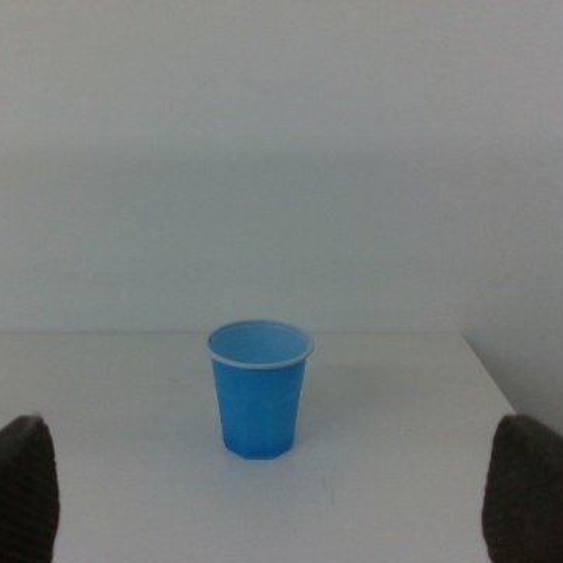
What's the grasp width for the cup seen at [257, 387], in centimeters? 5.5
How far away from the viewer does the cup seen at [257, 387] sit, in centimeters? 45.0
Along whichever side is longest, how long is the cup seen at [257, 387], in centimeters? 9.5
